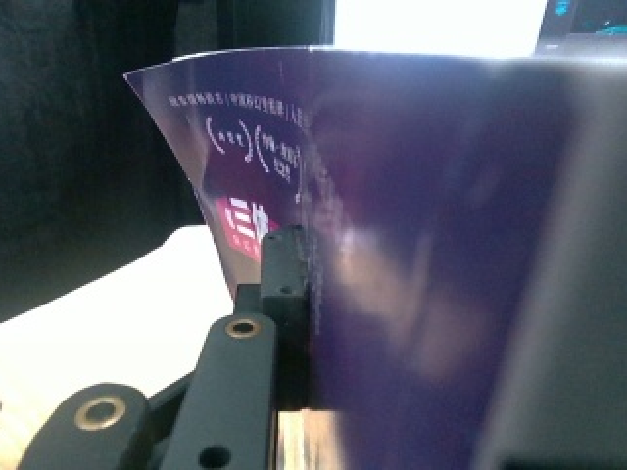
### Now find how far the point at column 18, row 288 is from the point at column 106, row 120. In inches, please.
21.5 in.

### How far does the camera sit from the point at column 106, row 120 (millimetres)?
1208 mm.

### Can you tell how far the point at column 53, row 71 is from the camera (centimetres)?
104.5 cm.

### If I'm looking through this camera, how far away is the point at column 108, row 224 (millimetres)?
1317 mm.

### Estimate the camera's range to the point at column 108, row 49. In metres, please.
1.153 m.

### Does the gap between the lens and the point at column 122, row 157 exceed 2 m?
No.

